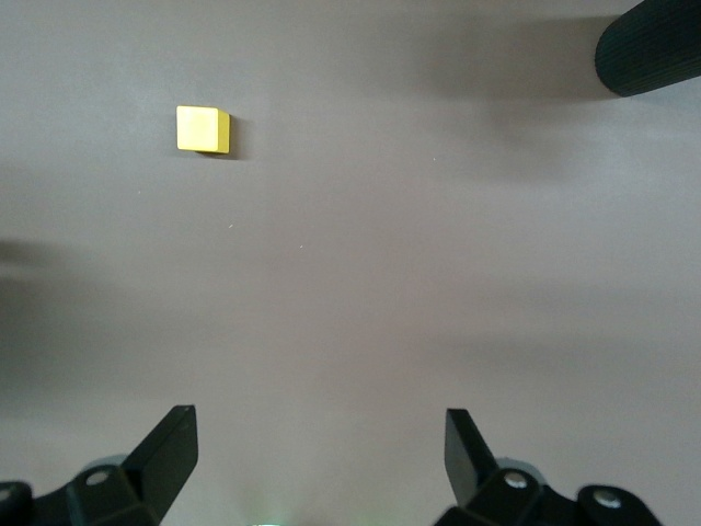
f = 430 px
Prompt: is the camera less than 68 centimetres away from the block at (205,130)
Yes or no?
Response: Yes

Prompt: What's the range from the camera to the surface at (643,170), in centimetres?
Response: Somewhere near 54 centimetres.

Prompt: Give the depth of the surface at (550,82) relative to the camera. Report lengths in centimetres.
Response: Maybe 53 centimetres.

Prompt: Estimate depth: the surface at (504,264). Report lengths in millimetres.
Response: Around 571 millimetres.

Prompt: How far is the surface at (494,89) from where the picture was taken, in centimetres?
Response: About 53 centimetres from the camera.

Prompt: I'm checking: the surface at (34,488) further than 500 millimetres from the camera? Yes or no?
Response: Yes

